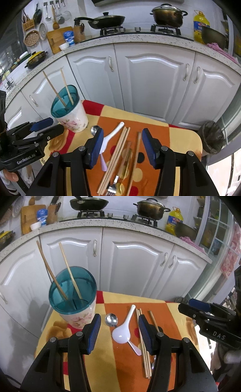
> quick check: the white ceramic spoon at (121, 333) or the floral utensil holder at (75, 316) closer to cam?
floral utensil holder
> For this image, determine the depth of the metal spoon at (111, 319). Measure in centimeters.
27.0
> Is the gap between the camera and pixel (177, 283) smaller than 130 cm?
yes
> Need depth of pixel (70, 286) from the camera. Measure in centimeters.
23.3
